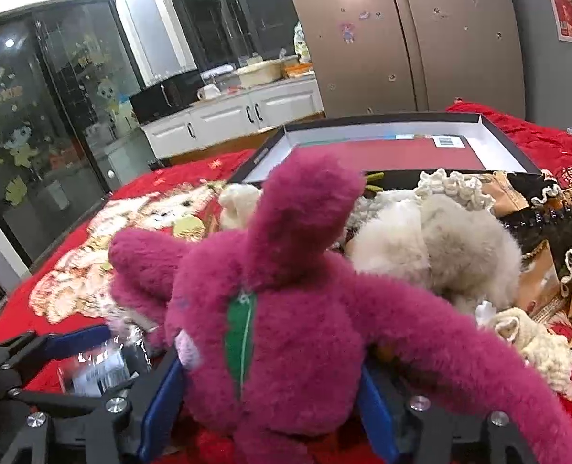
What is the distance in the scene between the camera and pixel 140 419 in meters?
0.06

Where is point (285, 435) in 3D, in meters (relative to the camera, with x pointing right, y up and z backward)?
(0.001, -0.069, -0.083)

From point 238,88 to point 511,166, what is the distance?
1771 mm

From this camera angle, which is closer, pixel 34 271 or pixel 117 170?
pixel 34 271

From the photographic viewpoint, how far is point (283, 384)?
0.08 meters

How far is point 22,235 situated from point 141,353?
1702 millimetres

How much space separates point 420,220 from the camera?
5.24 inches

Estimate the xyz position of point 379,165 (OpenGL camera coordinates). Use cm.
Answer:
(10.7, 7.9, -32.3)

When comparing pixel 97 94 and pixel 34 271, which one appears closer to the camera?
pixel 34 271

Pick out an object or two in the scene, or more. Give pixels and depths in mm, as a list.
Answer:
- magenta plush toy [277, 332]: 87 mm
- shallow black box [372, 119]: 401 mm

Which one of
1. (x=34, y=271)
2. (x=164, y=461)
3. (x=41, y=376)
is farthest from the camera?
(x=34, y=271)

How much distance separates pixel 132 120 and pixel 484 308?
2417 millimetres

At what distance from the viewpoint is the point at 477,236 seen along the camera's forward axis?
0.11m

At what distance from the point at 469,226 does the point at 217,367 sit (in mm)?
124

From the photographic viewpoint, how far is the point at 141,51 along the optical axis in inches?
72.48

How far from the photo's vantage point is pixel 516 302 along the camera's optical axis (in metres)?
0.12

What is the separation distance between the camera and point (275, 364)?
85 mm

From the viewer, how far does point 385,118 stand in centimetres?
39.5
